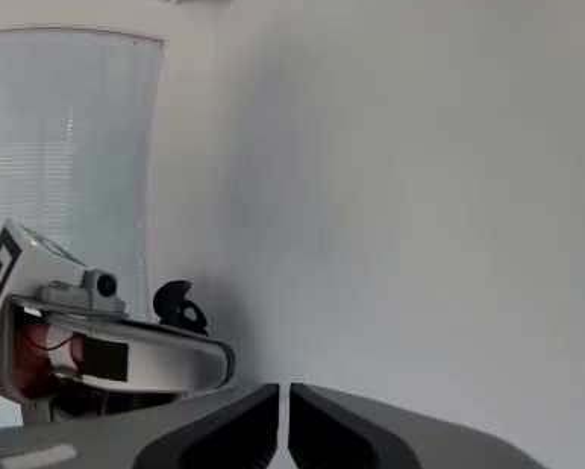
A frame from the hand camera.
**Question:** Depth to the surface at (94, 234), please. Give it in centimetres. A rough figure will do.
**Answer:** I'd estimate 88 cm.

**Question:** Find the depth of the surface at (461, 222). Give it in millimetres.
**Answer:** I'd estimate 310 mm.

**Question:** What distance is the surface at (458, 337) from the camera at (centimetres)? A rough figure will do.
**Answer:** 29 cm from the camera.

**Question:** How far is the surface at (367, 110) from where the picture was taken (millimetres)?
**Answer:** 456 mm from the camera.

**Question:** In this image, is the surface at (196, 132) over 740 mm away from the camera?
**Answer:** Yes

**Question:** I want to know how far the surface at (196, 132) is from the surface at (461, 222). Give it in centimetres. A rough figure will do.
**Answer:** Approximately 135 cm.

